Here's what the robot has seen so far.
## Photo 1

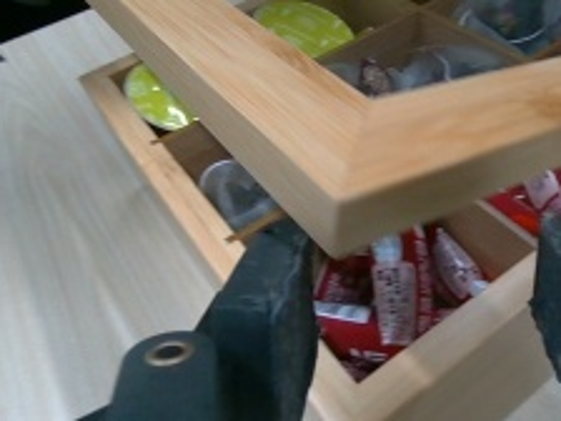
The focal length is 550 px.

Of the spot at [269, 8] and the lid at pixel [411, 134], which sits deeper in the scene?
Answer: the spot at [269, 8]
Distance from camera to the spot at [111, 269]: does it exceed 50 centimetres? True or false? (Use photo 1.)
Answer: false
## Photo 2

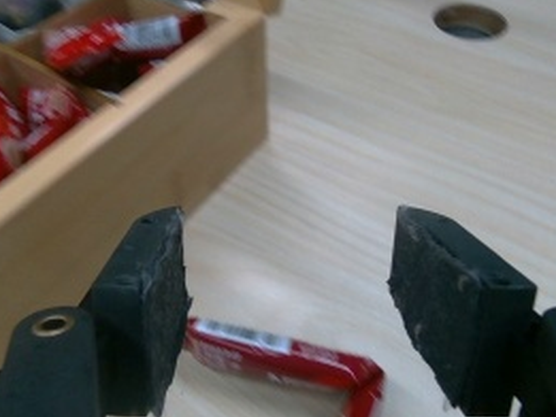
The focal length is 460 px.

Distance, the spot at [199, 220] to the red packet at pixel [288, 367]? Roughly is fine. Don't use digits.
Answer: nine centimetres
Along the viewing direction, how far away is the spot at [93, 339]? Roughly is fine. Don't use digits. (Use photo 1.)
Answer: twenty-seven centimetres
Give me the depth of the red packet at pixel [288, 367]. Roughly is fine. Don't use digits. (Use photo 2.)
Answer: sixteen centimetres
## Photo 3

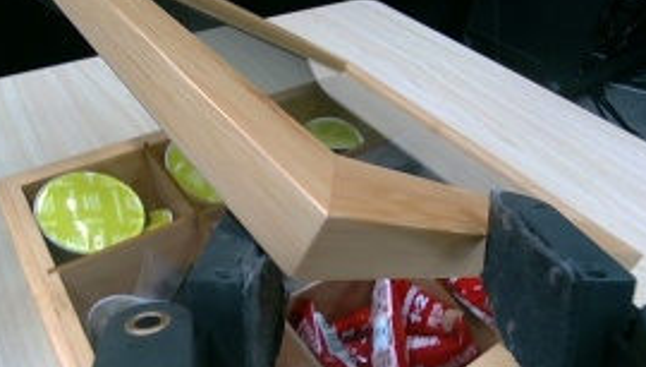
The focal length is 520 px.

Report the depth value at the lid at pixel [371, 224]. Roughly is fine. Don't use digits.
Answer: eight centimetres
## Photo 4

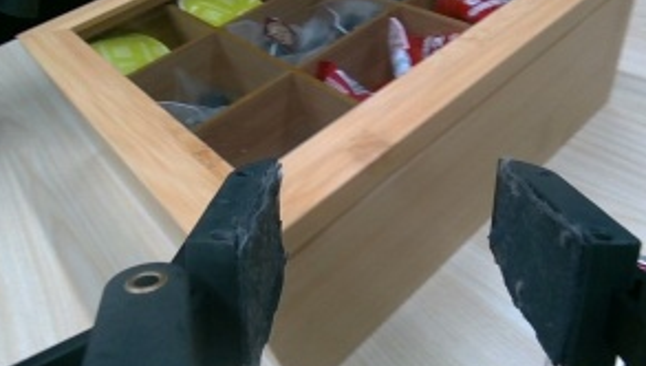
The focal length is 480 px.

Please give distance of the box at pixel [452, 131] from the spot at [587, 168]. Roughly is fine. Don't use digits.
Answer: eleven centimetres
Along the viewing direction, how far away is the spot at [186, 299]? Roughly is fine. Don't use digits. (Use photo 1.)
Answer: twenty-seven centimetres
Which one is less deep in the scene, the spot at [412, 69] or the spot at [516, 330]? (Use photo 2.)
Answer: the spot at [516, 330]
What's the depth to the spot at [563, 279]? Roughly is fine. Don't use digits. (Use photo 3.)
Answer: seven centimetres
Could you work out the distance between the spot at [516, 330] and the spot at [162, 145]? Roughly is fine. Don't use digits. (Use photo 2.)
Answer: fourteen centimetres
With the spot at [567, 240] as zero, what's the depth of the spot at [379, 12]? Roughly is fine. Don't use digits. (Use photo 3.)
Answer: sixty centimetres
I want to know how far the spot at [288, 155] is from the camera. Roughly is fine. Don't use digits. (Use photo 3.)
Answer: eight centimetres
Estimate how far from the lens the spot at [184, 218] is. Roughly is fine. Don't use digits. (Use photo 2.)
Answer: twenty-two centimetres
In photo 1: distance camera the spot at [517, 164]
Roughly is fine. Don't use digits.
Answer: nine centimetres
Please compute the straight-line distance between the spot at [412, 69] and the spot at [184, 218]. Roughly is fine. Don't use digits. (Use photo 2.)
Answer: eighteen centimetres
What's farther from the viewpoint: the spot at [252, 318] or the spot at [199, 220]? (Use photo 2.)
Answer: the spot at [199, 220]
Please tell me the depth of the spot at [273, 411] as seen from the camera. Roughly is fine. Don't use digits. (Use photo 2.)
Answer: seventeen centimetres
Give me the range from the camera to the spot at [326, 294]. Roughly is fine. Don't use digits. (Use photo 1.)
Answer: twenty-one centimetres
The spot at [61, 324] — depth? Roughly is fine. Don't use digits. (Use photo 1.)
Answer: twenty-eight centimetres
